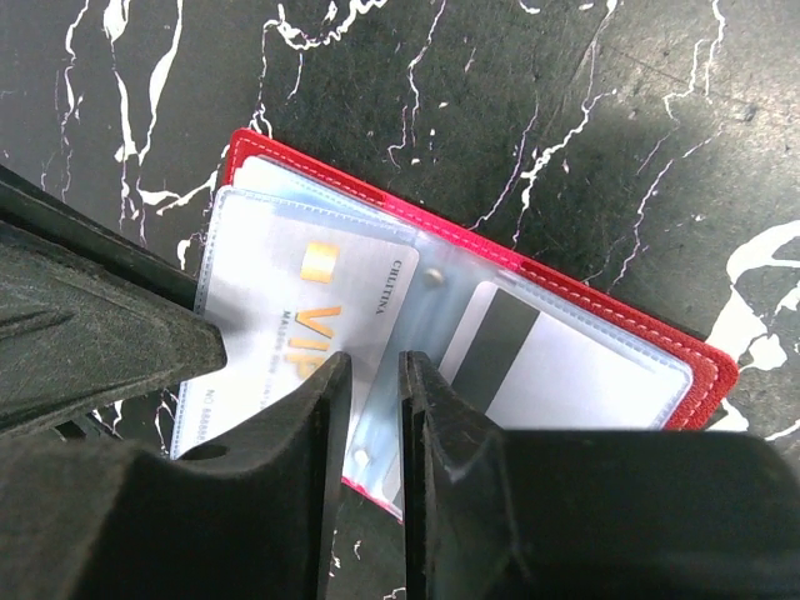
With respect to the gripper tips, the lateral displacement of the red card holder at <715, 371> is 86 millimetres right.
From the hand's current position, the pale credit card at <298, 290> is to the left.
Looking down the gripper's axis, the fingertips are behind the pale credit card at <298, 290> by 15 millimetres.
